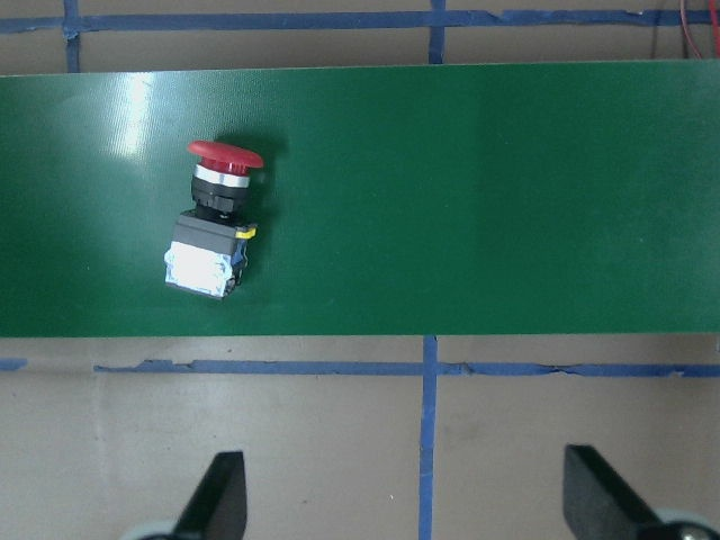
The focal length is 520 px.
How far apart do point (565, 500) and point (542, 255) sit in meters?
0.171

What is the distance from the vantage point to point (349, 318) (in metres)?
0.301

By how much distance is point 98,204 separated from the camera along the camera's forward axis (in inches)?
11.69

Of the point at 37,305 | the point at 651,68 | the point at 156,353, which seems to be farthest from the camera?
the point at 156,353

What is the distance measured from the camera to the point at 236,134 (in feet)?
0.950

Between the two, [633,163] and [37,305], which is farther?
[37,305]

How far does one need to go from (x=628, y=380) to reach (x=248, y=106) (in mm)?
321

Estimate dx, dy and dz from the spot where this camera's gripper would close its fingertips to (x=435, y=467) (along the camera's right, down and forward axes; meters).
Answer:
(0.044, 0.092, 0.236)

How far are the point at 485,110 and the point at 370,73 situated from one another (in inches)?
2.56

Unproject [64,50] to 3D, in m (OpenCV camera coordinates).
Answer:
(-0.199, -0.147, 0.348)

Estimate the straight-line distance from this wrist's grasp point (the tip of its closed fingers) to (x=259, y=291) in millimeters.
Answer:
164

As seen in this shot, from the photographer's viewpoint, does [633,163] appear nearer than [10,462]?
Yes

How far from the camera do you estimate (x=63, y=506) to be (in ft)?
1.352

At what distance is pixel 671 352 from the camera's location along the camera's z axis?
37.5 cm

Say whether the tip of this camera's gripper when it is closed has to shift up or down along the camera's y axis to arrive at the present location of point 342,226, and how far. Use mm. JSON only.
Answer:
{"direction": "up", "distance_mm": 82}

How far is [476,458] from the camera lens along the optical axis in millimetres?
394

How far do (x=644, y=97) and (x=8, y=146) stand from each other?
351mm

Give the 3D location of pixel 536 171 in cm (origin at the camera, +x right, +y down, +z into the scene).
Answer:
(9.5, -5.4, 28.7)

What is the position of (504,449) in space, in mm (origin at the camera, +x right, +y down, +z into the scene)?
(107, 134, 392)

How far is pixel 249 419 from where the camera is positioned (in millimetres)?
394

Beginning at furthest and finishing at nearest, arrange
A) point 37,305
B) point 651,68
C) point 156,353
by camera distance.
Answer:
1. point 156,353
2. point 37,305
3. point 651,68

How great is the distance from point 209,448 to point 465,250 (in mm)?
251

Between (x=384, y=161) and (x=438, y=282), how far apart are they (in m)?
0.074

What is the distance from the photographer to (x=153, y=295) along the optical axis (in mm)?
303

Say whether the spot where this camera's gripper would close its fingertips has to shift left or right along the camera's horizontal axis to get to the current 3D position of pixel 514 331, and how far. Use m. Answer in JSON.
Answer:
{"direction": "right", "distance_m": 0.075}

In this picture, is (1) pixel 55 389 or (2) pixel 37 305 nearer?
(2) pixel 37 305

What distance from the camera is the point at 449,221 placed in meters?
0.292
